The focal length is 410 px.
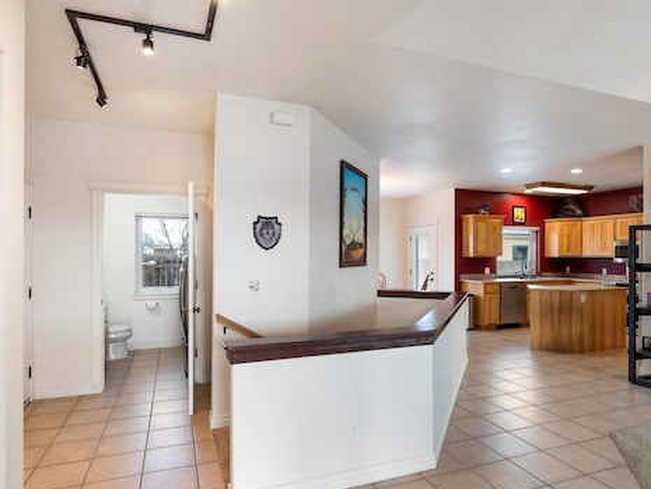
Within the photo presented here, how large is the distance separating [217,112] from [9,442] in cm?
252

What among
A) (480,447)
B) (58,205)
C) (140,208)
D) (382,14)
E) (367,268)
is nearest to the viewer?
(382,14)

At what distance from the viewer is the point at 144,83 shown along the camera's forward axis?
3.07 m

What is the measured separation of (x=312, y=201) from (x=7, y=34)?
2.39m

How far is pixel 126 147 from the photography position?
420cm

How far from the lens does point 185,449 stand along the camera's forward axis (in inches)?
114

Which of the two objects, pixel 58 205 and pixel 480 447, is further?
pixel 58 205

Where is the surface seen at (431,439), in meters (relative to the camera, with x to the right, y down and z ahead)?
(0.68, 1.24, 2.60)

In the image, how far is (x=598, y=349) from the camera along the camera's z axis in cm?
586

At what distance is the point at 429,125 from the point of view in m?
3.99

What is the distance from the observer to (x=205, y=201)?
4358 mm

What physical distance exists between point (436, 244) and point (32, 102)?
22.3ft

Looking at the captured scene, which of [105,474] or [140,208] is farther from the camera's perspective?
[140,208]

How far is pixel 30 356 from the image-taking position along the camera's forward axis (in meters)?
3.81

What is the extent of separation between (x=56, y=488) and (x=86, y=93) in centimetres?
281

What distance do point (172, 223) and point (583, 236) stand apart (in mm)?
7399

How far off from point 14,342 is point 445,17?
2.56 m

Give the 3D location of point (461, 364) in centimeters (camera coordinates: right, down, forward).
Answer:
(153, 136, 463)

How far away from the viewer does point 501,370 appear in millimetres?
4851

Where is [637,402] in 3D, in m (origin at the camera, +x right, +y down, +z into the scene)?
(2.87, 1.46, 3.78)

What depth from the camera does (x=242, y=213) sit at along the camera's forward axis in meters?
3.30

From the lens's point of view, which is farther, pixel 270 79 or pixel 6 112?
pixel 270 79

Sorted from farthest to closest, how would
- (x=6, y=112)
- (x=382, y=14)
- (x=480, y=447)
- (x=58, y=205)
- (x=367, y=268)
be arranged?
(x=367, y=268), (x=58, y=205), (x=480, y=447), (x=382, y=14), (x=6, y=112)
